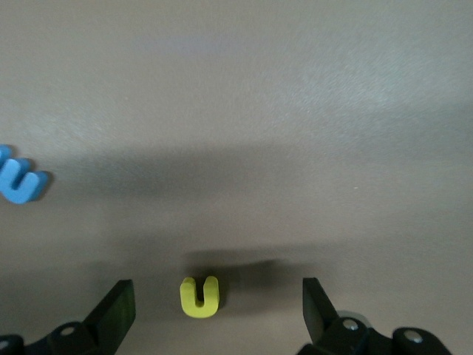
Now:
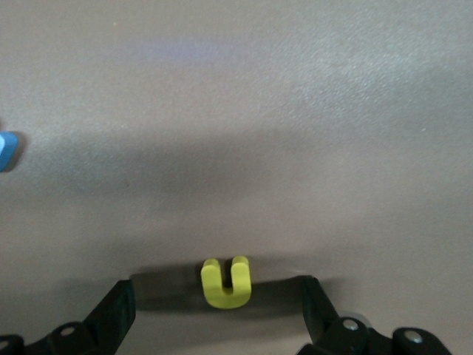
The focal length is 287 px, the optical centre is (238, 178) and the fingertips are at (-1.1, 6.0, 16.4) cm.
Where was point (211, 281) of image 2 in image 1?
[186, 295]
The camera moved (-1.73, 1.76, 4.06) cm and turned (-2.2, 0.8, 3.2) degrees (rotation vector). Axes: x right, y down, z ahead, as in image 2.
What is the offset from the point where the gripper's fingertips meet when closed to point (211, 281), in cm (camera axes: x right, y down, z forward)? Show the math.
Match in image 1: (186, 295)
Lens distortion: small
Corrected for the turn = (186, 295) rotated by (2.2, -0.8, -3.2) degrees = (189, 285)
Parallax in x = 189 − 211 = -22 px
Pixels from centre = 189 − 238 = -49 px
Depth = (focal length × move right − pixels from centre × move ahead) ÷ parallax = (287 × (-1.73) − (-49) × 4.06) ÷ (-22) = (-496.51 − (-198.94)) ÷ (-22) = -297.57 ÷ (-22) = 13.5 cm
Right of the camera = (x − centre x) × depth ÷ focal length = (211 − 238) × 13.5 ÷ 287 = -1.3 cm
Down from the camera = (y − centre y) × depth ÷ focal length = (281 − 178) × 13.5 ÷ 287 = 4.8 cm
Offset = (right, down, depth) − fingertips = (-1.3, 4.8, 13.5) − (-1.1, 6.0, 16.4) = (-0.2, -1.2, -2.9) cm
Would closing now pinch that exact spot? maybe
